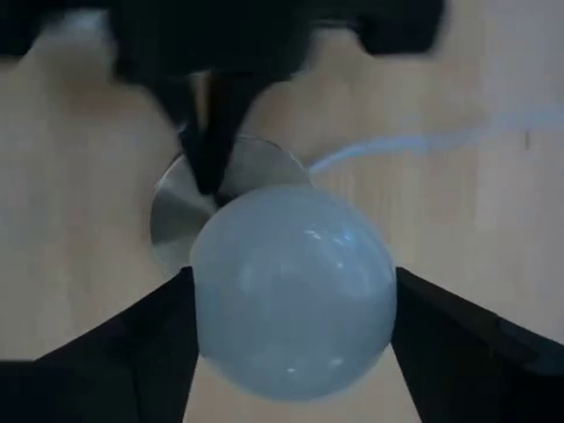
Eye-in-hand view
Prompt: Quick one: depth of the lightbulb at pixel 290,295?
A: 9.0 cm B: 5.8 cm C: 21.3 cm D: 13.8 cm
Response: A: 9.0 cm

Prompt: Compute the depth of the spot at 113,181 in camera coordinates.
A: 21.6 cm B: 10.8 cm C: 85.3 cm D: 42.9 cm
Response: A: 21.6 cm

Prompt: How far is the spot at 96,168 from where the picture was taken?
A: 21.3 cm B: 44.4 cm
Response: A: 21.3 cm

Prompt: the depth at the spot at 156,200?
A: 21.4 cm B: 9.8 cm
Response: A: 21.4 cm

Prompt: Estimate the camera's range to the spot at 111,205.
A: 195.9 cm B: 21.7 cm C: 94.1 cm D: 45.2 cm
Response: B: 21.7 cm

Prompt: Depth order question: does the spot at 101,232 come after the spot at 487,82 going away from the camera?
A: Yes B: No
Response: B: No

